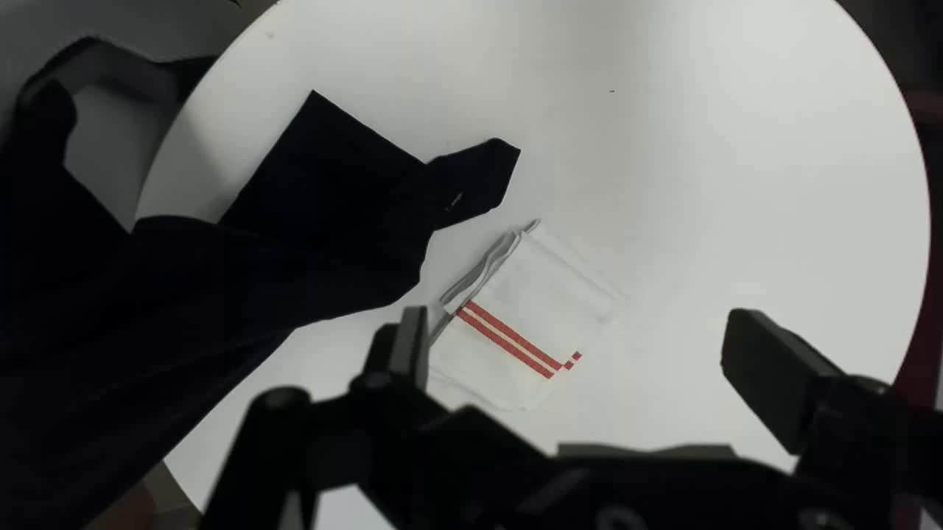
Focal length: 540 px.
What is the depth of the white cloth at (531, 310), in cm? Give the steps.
Physical size ≈ 18.9 cm
Edges: (458, 383), (582, 261)
Apparent size = sqrt((582 - 458)^2 + (383 - 261)^2) = 174 px
Depth = focal length * physical size / apparent size = 540 * 18.9 / 174 = 58.7 cm
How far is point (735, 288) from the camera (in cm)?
58.1
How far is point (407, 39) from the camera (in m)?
0.458
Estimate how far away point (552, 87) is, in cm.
48.3
